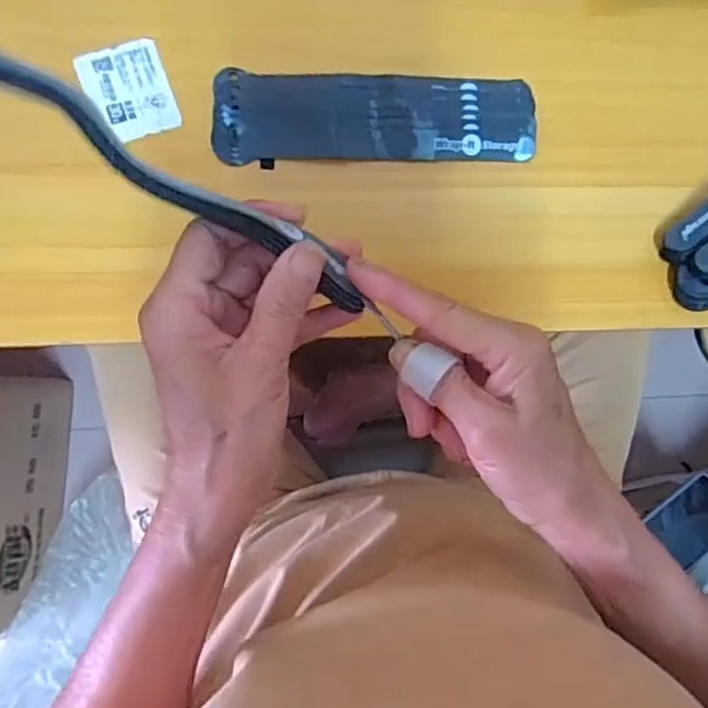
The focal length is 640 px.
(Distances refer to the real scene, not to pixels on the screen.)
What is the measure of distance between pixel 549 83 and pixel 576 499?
29.4cm

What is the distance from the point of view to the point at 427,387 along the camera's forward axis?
0.271 metres

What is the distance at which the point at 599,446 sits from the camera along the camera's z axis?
1.795ft

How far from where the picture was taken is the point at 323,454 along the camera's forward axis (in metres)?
0.742

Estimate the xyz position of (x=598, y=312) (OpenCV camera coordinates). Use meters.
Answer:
(0.163, -0.028, 0.408)

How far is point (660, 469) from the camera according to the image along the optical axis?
886 millimetres

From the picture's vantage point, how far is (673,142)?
40.8 cm

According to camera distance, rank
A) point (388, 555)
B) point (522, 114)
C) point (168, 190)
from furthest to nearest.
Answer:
point (522, 114) → point (388, 555) → point (168, 190)

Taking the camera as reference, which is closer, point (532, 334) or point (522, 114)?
point (532, 334)

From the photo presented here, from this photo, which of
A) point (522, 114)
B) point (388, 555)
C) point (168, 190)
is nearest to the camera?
point (168, 190)

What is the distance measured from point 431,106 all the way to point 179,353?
248 millimetres

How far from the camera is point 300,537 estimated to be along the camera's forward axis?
411mm

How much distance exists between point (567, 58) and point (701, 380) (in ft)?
2.105

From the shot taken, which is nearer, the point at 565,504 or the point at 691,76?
the point at 565,504

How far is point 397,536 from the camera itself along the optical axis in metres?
0.372

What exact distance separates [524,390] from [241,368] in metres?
0.111

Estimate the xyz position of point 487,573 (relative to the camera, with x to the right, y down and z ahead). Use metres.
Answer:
(0.064, 0.103, 0.299)

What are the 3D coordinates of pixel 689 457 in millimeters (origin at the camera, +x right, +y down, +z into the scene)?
(496, 153, 898)

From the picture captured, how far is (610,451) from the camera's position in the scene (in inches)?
21.51

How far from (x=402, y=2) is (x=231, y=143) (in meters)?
0.155

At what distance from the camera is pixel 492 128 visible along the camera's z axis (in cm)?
39.8

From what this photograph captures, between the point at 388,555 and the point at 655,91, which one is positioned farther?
the point at 655,91

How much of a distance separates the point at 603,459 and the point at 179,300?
429mm
